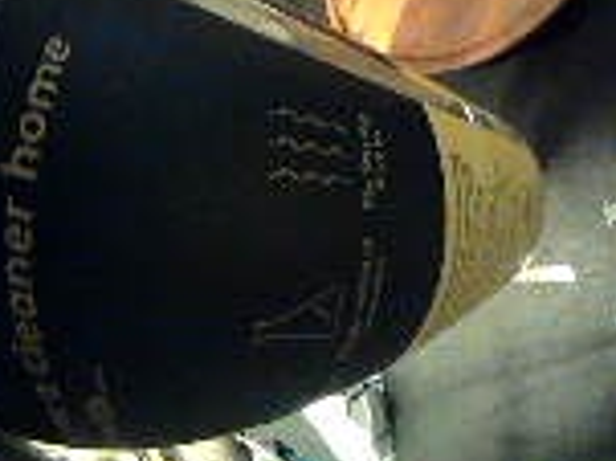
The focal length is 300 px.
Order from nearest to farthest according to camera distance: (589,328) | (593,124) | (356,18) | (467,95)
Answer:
(593,124) → (589,328) → (467,95) → (356,18)

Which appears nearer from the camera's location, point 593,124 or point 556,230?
point 593,124

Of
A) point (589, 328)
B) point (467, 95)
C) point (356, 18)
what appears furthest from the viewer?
point (356, 18)

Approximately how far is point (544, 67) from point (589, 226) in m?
0.114

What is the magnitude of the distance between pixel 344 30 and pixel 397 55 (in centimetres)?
7.1

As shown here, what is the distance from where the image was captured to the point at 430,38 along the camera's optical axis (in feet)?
0.558

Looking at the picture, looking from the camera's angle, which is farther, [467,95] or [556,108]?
[467,95]

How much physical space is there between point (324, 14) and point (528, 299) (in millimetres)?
355

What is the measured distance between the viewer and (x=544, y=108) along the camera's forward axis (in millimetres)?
149

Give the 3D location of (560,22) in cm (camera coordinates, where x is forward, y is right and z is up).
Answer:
(12.3, 17.0, 12.7)

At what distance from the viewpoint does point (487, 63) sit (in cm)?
16.7

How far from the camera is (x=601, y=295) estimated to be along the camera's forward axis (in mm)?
144

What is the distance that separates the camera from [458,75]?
0.626 ft

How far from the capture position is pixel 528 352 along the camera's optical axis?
18.6 cm

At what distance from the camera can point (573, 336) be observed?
0.161m

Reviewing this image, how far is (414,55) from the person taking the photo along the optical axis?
0.598 ft

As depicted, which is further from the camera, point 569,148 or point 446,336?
point 446,336

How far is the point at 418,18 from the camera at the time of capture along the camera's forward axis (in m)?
0.174

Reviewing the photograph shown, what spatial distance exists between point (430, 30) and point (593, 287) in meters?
0.212

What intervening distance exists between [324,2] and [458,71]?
0.713 feet

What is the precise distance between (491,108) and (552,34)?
0.236ft

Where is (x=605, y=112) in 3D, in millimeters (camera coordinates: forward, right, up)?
(119, 180, 54)

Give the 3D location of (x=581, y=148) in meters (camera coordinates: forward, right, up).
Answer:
(0.137, 0.167, 0.035)
